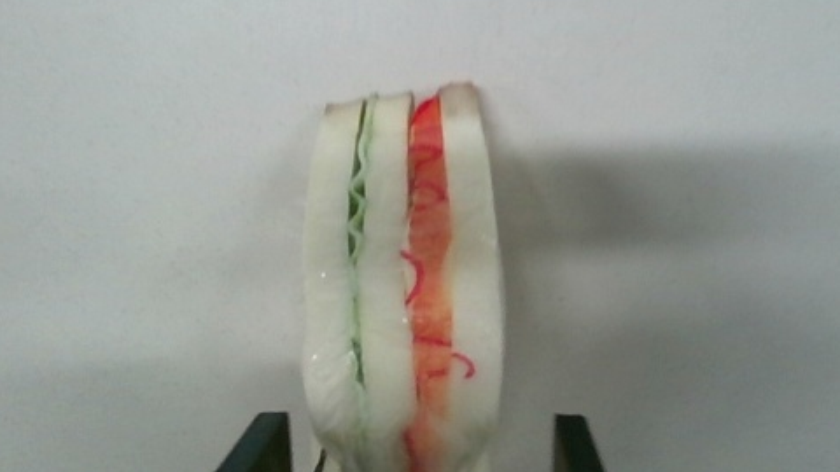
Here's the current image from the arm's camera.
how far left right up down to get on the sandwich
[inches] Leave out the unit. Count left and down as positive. [+0.2, -1.2]
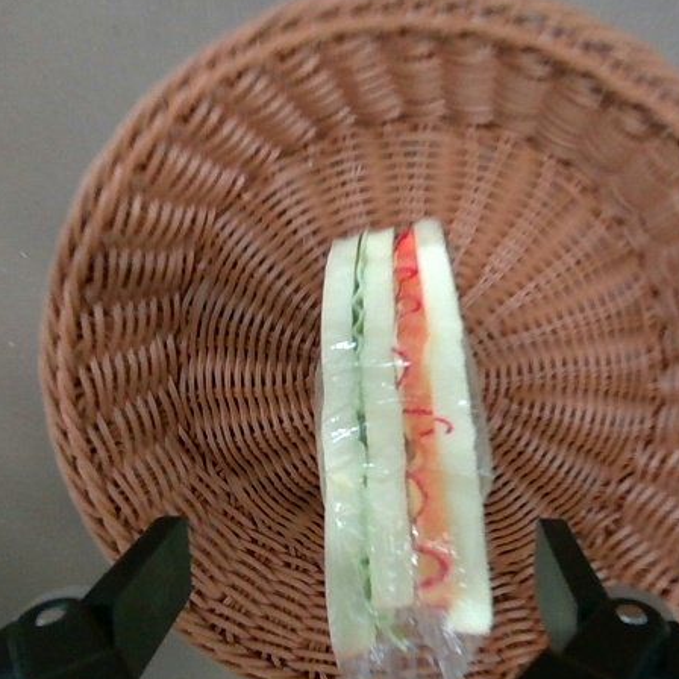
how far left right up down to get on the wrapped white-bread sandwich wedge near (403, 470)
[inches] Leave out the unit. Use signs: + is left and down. [-0.4, -0.4]
